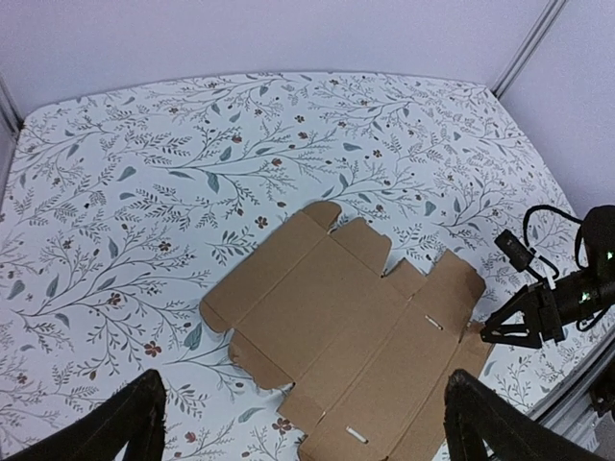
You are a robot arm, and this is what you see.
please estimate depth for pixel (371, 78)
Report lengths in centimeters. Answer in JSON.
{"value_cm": 65}
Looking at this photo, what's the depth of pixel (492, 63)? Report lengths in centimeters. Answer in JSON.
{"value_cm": 71}
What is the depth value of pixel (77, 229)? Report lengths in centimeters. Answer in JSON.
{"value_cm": 36}
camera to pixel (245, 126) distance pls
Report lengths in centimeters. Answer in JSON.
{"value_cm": 50}
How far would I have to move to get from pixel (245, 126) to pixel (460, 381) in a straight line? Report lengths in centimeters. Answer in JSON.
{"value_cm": 49}
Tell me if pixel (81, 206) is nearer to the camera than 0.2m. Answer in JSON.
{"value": false}
